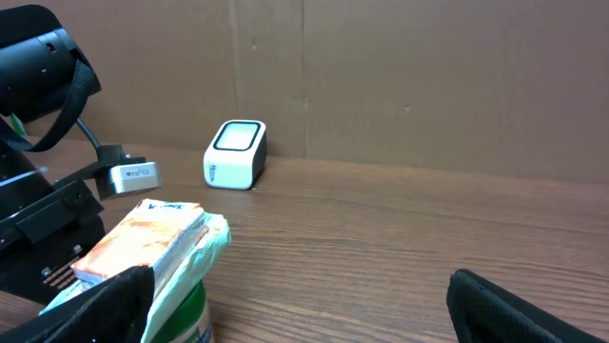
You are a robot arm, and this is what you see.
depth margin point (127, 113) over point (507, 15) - 27.2 cm
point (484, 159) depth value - 56.2 cm
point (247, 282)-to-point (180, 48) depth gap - 29.1 cm
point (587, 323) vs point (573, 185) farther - point (573, 185)
